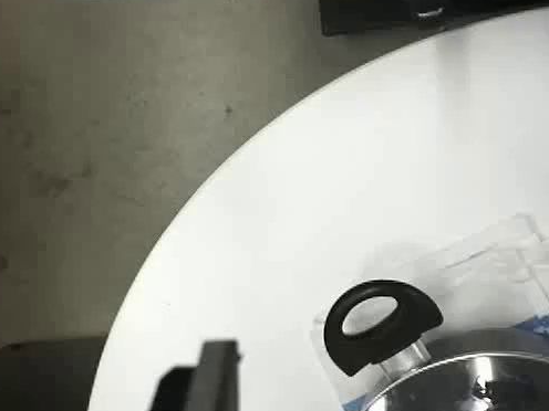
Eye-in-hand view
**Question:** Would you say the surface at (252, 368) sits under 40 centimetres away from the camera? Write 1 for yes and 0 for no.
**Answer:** 0

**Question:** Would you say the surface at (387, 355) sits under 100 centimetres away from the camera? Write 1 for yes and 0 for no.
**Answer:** 1

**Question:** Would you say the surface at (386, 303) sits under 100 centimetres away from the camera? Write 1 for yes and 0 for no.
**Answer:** 1

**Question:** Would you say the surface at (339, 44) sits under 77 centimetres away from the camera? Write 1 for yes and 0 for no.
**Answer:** 0

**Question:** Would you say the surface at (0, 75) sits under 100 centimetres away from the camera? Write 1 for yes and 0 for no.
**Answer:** 0

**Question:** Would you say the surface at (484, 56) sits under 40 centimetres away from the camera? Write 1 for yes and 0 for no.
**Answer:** 0

